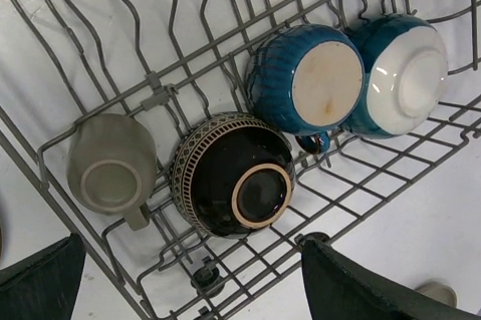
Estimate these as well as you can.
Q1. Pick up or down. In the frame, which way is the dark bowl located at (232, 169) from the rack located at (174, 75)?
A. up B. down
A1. B

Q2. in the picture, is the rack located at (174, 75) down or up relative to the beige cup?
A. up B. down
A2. A

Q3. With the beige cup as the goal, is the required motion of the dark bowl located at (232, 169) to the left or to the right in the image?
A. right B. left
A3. B

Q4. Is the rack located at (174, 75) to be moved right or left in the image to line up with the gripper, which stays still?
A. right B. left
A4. A

